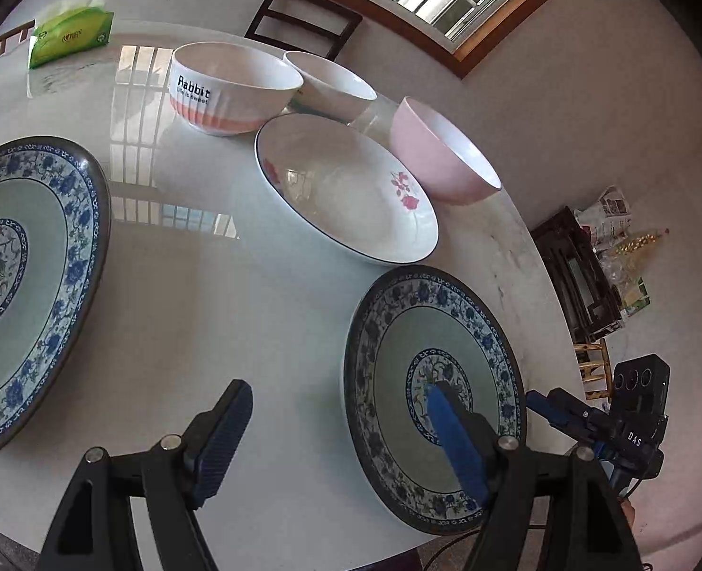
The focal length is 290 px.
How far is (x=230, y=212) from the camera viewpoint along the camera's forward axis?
0.557 feet

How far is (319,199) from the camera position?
0.730ft

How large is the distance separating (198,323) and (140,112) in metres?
0.20

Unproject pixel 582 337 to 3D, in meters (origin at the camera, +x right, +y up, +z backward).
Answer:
(1.725, -0.348, -1.630)

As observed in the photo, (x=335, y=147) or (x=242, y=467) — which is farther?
(x=335, y=147)

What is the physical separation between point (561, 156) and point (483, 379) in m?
1.89

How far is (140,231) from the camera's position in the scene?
12.9cm

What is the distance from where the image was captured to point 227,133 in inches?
7.52

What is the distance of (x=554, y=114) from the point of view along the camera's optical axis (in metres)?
1.09

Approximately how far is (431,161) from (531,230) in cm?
228.3

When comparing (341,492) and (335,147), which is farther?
(335,147)

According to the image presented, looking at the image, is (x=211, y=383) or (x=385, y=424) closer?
(x=211, y=383)

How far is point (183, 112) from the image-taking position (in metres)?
0.15

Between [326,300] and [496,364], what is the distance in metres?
0.16

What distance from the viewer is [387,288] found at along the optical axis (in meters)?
0.19

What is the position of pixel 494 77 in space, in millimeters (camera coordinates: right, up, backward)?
(653, 951, -949)

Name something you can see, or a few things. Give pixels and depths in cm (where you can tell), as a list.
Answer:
- pink bowl (444, 156): 23.8 cm
- white bowl (330, 85)
- large blue-patterned plate (16, 279)
- dark cabinet (576, 270)
- white marble table (212, 308): 13.5 cm
- smaller blue-patterned plate (403, 336): 19.5 cm

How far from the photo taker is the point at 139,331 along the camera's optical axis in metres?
0.11
